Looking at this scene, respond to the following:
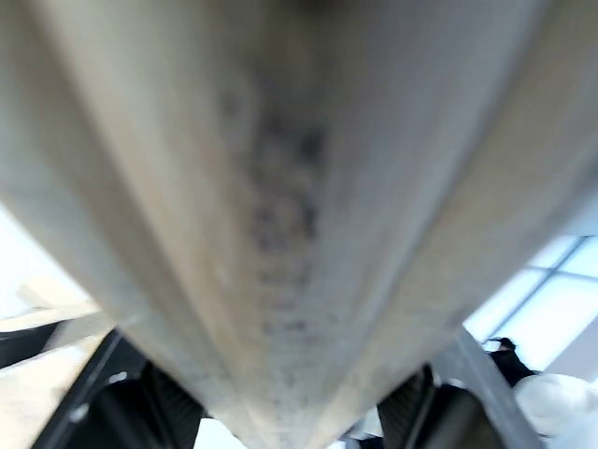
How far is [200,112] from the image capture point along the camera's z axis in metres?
0.032

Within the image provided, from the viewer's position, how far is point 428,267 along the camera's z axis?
4.5 centimetres

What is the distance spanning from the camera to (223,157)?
0.034m

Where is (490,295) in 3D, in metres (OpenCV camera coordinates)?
(0.034, 0.010, 0.050)

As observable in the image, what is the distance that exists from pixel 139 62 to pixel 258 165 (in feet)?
0.052

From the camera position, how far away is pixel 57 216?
0.039 meters

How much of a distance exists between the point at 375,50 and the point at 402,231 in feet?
0.075

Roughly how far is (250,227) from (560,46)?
0.041 m

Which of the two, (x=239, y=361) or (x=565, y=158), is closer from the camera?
(x=565, y=158)

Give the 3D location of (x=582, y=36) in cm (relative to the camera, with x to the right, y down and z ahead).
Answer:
(3.0, -2.2, 2.9)

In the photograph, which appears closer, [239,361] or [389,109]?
[389,109]

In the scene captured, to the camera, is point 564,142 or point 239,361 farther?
point 239,361

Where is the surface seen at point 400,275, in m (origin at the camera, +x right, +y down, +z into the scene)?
(0.016, 0.006, 0.046)

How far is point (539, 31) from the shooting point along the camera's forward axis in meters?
0.029

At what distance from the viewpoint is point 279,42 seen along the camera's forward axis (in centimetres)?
2.9

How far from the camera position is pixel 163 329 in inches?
2.07

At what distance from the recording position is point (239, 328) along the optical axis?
51mm

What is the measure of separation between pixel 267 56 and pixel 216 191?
0.054 feet

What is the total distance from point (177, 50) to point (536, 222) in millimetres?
52

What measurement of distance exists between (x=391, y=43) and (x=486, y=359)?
58 mm

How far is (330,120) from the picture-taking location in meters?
0.032
